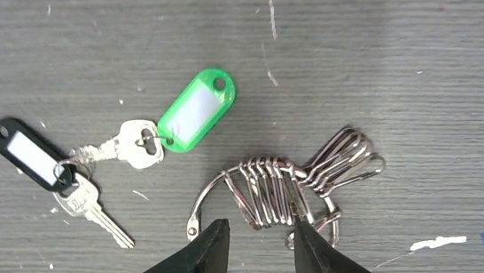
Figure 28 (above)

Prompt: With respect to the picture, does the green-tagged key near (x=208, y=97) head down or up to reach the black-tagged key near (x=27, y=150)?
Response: down

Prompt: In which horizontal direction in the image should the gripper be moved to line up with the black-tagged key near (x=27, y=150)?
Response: left

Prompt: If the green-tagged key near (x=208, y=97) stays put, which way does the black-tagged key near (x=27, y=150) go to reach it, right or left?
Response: right

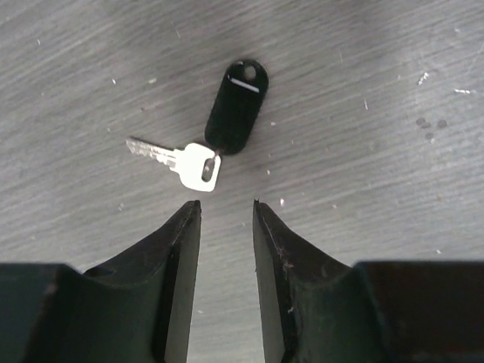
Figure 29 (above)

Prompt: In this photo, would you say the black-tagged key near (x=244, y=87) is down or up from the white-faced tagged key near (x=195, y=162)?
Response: up

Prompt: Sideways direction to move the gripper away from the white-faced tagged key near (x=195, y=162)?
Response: right

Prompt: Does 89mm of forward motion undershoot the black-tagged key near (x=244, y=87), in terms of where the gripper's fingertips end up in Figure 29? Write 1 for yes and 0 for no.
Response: 0

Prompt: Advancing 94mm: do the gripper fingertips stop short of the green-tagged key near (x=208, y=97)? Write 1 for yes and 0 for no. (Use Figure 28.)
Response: 0

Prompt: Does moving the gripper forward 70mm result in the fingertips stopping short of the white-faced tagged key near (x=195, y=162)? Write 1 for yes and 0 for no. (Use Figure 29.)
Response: 0

